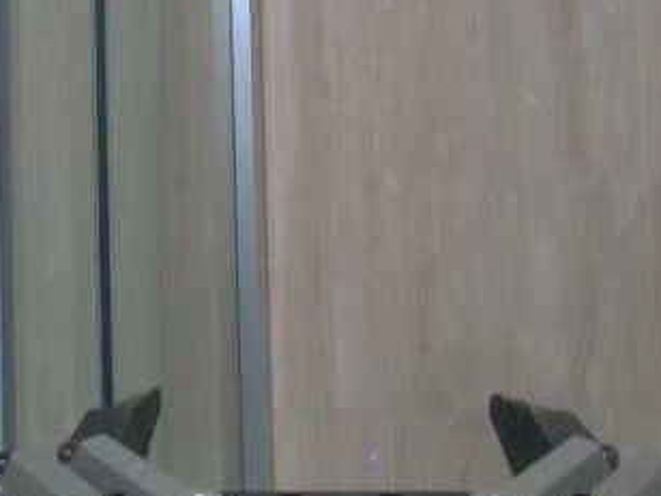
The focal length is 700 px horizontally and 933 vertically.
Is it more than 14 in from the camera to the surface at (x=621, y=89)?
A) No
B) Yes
B

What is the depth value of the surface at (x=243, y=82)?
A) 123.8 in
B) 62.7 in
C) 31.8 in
C

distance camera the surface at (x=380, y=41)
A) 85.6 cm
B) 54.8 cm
A

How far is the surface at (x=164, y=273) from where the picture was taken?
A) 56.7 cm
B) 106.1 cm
A

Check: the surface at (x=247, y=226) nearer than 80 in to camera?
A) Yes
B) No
A

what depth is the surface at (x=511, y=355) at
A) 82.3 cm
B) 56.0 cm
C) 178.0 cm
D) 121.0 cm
A

